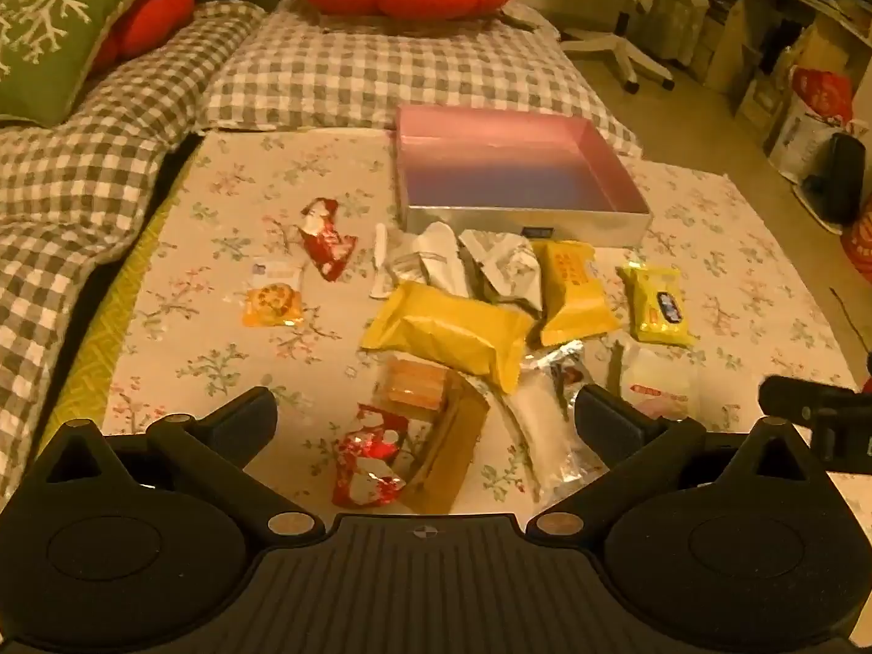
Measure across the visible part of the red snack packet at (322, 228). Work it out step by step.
True span ≈ 6.3 cm
Edges: (310, 204), (344, 269)
Span in the image = √((344 - 310)² + (269 - 204)²) = 73 px
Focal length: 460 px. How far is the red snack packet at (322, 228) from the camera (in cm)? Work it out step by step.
Distance from the camera = focal length · true span / span in the image = 460 · 6.3 / 73 = 39.7 cm
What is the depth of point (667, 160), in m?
1.317
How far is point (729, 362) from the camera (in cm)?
36.7
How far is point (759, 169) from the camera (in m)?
1.416
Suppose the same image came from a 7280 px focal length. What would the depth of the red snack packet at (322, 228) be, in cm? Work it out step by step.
Distance from the camera = focal length · true span / span in the image = 7280 · 6.3 / 73 = 628.3 cm
